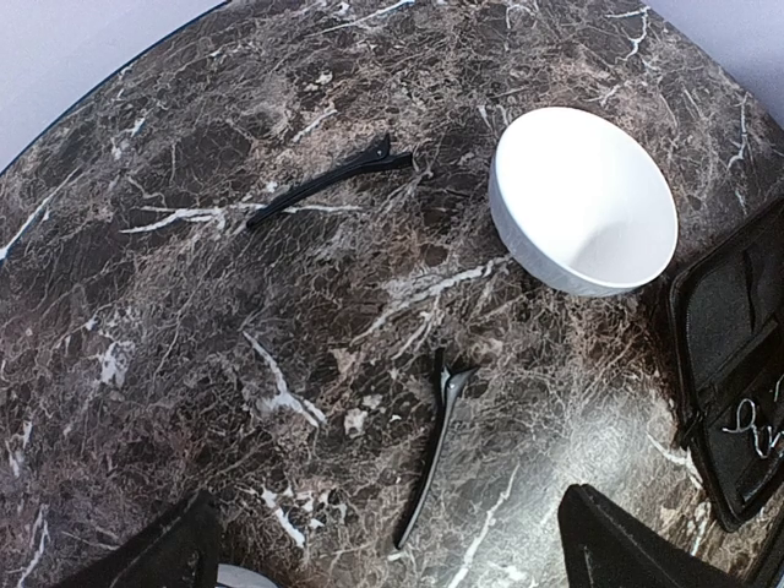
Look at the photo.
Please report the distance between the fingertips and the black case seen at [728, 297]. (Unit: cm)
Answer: 29.0 cm.
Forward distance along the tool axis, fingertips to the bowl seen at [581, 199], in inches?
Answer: 7.6 in.
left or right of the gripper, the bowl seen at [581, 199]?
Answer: Right.
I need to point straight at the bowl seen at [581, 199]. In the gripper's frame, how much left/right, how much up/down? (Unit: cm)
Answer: 12.8 cm to the right, then 4.3 cm up.
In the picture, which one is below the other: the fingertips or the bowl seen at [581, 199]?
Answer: The fingertips.
